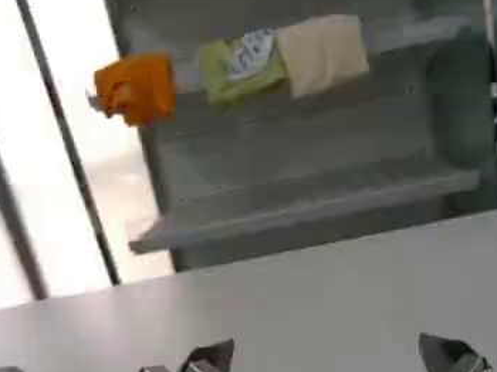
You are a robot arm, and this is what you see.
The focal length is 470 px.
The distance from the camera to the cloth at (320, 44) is 108.0 cm.
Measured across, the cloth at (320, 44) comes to 18.3 cm.
